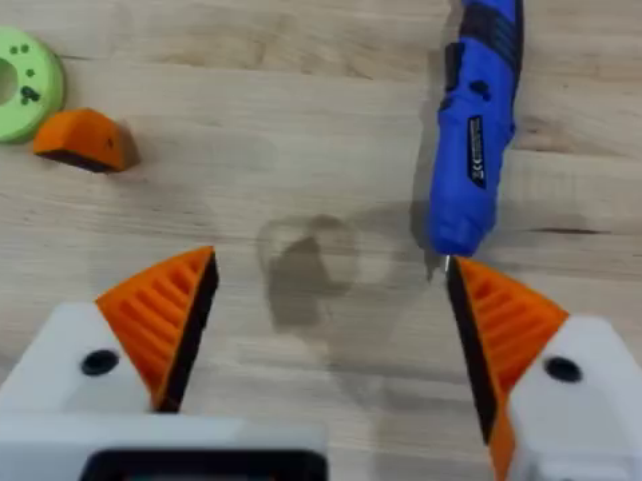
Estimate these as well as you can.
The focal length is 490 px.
Not the pixel distance, the real one: how far is pixel (131, 31) from pixel (210, 361)? Answer in a sentence.
=> It comes to 0.268 metres.
Pixel (127, 213) is less than 0.2 metres from camera, true?
=> nope
Work out how far pixel (28, 161) is from the camera's viewpoint. Tell me briefly.
=> Roughly 0.386 metres.
Pixel (351, 102): less than 0.3 metres from camera?
=> nope
Need depth of pixel (512, 114) from the camera. Answer in a sentence.
=> It's 0.373 metres away.
Estimate depth: pixel (131, 31). Tell me briefly.
=> Depth: 0.383 metres.
Has pixel (210, 361) got more than 0.6 metres of space between it and the camera?
=> nope
